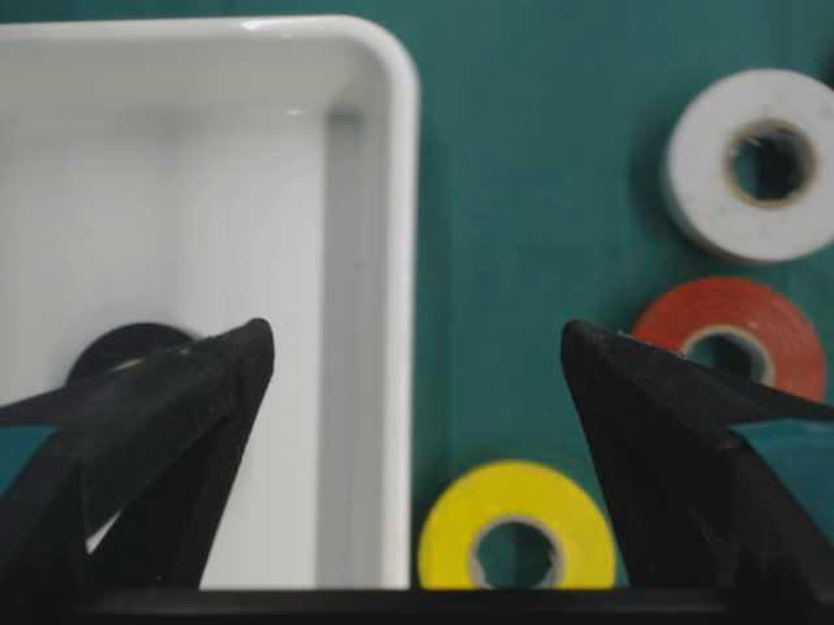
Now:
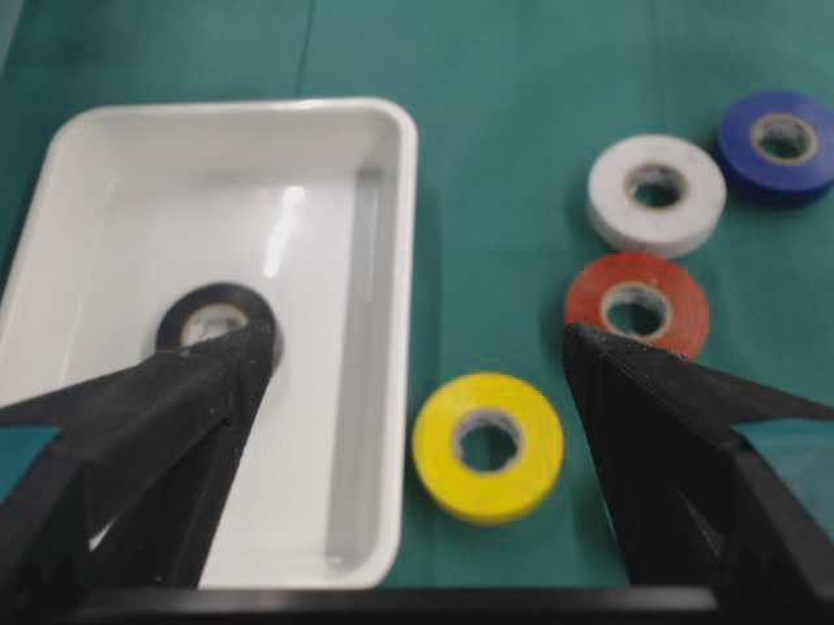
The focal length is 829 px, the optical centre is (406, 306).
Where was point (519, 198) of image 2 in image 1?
[564, 159]
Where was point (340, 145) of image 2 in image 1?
[301, 76]
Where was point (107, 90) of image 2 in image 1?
out of view
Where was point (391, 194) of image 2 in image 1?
[379, 176]
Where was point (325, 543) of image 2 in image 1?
out of view
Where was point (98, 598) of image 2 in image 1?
on the gripper
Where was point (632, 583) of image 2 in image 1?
on the gripper
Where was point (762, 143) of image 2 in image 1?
out of view
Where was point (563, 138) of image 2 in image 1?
[633, 53]
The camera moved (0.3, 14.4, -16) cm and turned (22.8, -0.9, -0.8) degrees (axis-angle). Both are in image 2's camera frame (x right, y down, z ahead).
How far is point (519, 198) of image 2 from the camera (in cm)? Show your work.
Same point in image 1: (564, 159)
Lens distortion: small
With the camera's turn undone = (564, 159) rotated by (-22.8, 0.9, 0.8) degrees = (579, 496)
Disparity in y = 496 - 198 = 298 px
Pixels from centre = 496 - 306 = 190 px
Depth = (focal length * move down - pixels from centre * move ahead) / disparity = (829 * 14.4 - 190 * (-16)) / 298 = (11937.6 - (-3040)) / 298 = 14977.6 / 298 = 50.3 cm
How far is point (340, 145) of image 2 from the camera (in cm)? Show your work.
Same point in image 1: (301, 76)
Lens distortion: small
With the camera's turn undone = (301, 76) rotated by (-22.8, 0.9, 0.8) degrees = (318, 411)
Disparity in y = 411 - 145 = 266 px
Pixels from centre = 411 - 306 = 105 px
Depth = (focal length * move down - pixels from centre * move ahead) / disparity = (829 * 14.4 - 105 * (-16)) / 266 = (11937.6 - (-1680)) / 266 = 13617.6 / 266 = 51.2 cm
